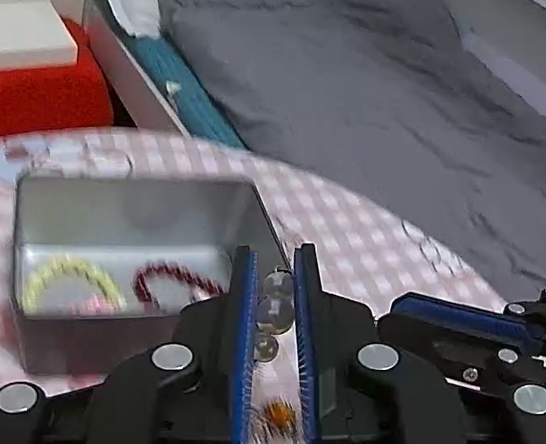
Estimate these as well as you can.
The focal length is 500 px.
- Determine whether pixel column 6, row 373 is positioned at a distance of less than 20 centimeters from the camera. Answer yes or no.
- no
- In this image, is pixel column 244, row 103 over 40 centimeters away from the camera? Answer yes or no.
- yes
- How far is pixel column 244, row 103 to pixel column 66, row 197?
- 72.1 centimeters
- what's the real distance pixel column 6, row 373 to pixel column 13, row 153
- 18.3 centimeters
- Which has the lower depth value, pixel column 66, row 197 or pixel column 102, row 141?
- pixel column 66, row 197
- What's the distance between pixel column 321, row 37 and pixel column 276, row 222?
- 95.1 centimeters
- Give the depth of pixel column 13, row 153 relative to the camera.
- 34.8 centimeters
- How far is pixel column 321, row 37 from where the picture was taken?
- 121.7 centimeters
